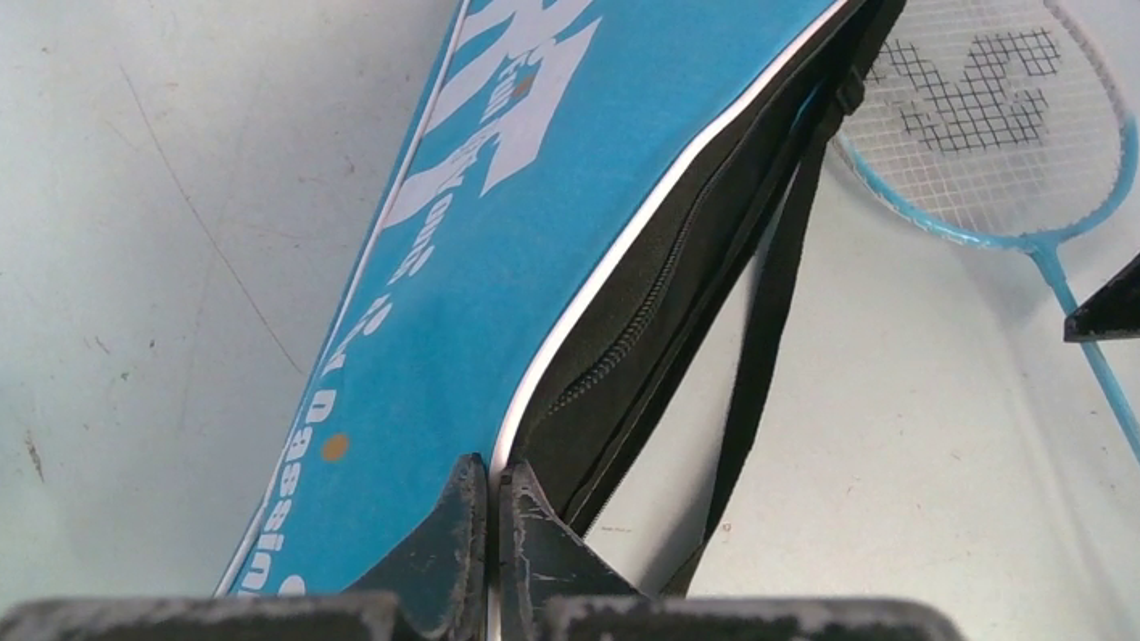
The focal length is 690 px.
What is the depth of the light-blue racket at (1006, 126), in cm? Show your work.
Real size ≈ 18.4 cm
Endpoints: (881, 52), (1124, 197)
Size in the image = √((1124 − 881)² + (197 − 52)²) = 283 px
Depth = focal length × real size ÷ size in the image = 690 × 18.4 ÷ 283 = 44.9 cm
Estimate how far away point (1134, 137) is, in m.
0.468
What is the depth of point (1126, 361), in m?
0.418
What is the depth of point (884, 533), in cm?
35.7
